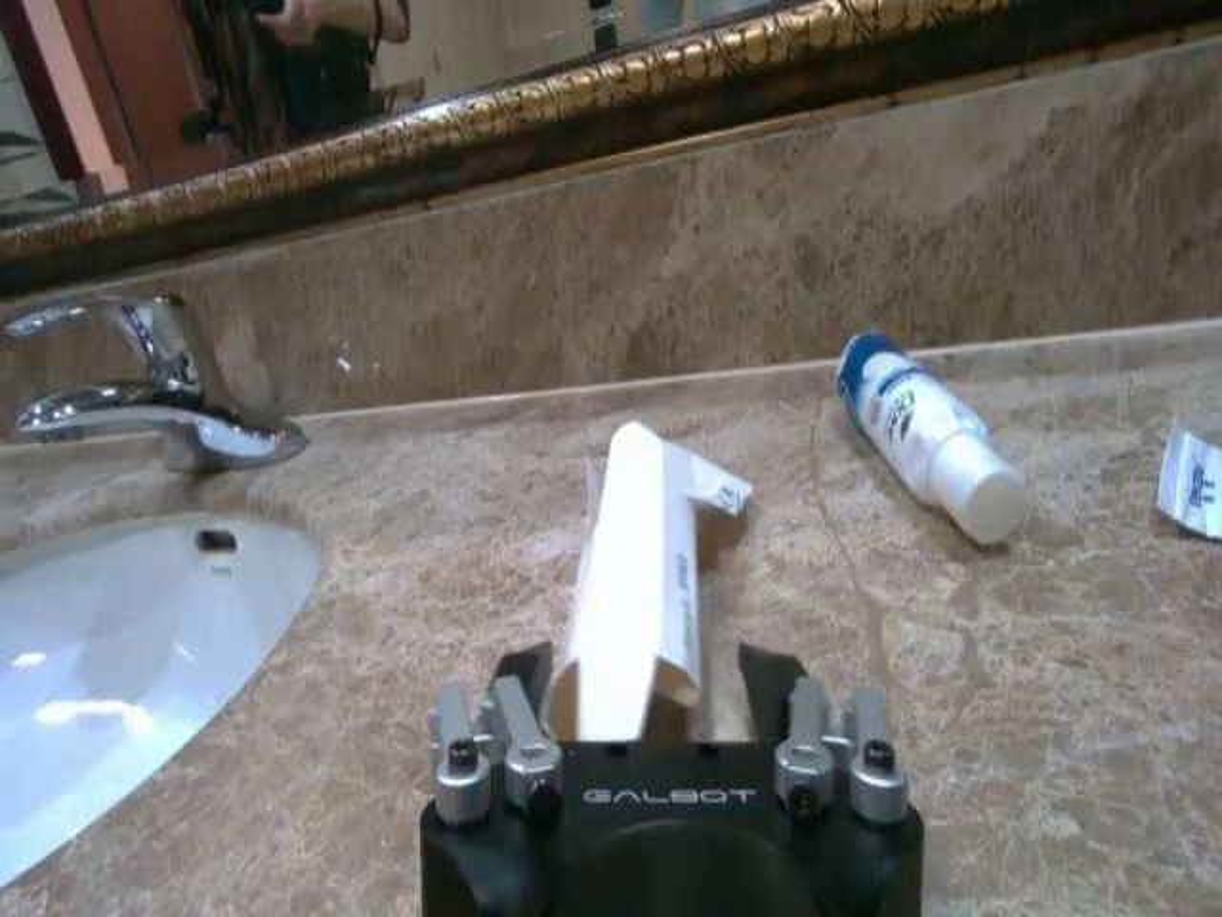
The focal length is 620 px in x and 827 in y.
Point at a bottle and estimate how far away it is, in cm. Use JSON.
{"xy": [930, 438], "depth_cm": 27.8}
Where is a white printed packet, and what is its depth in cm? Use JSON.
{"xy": [1190, 476], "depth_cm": 26.0}
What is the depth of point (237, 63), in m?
1.345
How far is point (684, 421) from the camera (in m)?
0.423
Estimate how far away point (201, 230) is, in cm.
58.3
